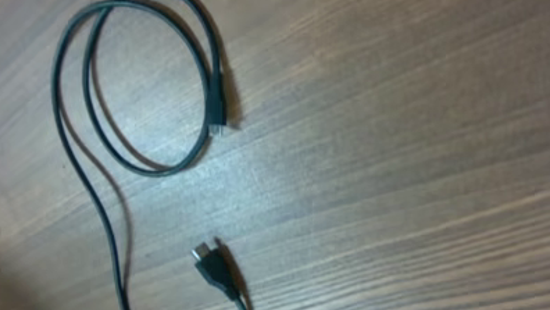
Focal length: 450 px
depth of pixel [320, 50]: 296 mm
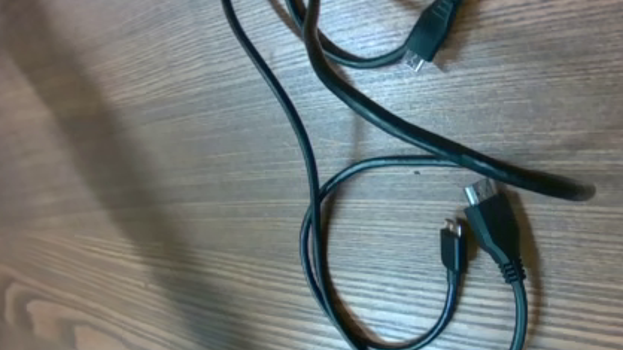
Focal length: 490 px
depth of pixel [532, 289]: 224 mm
